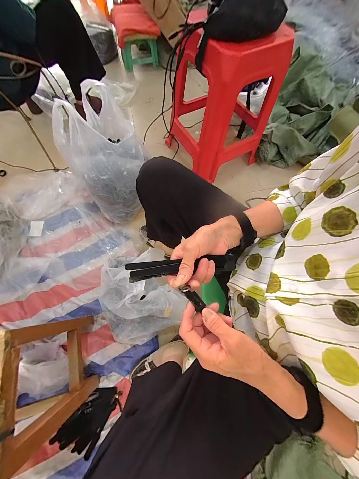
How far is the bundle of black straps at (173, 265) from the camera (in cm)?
27.7
